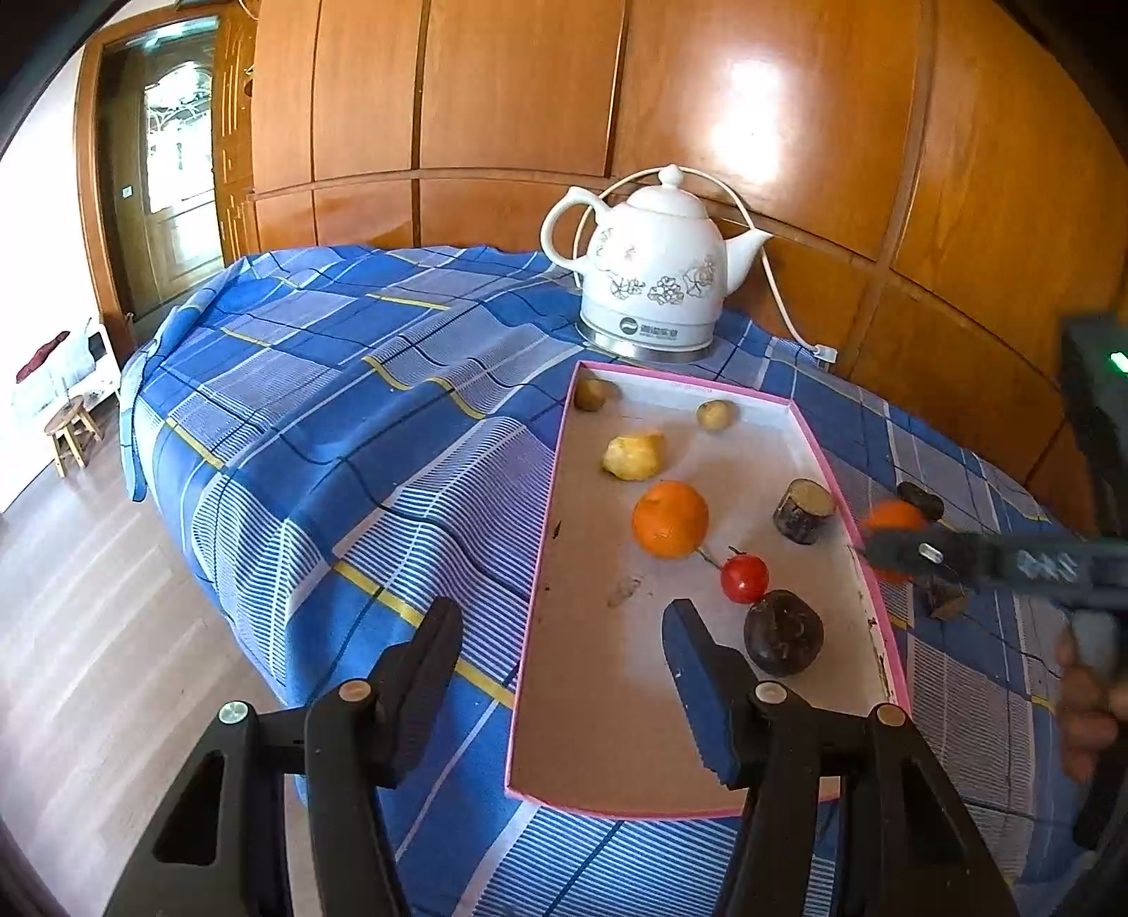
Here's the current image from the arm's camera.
Prompt: open gripper how much for the yellow fruit at <632, 456>, in cm?
Response: Around 3.8 cm across.

Prompt: From the camera, how far is the dark round fruit at <781, 625>, in cm?
Response: Close to 17.8 cm.

Prompt: Work out whether the yellow fruit at <632, 456> or the red tomato at <742, 574> is the more distant one.
Response: The more distant is the yellow fruit.

Prompt: What is the depth value of the white kettle at <660, 269>, in cm?
Response: 35.6 cm, roughly.

Prompt: The tray at <601, 740> — depth, in cm?
Response: Somewhere near 16.3 cm.

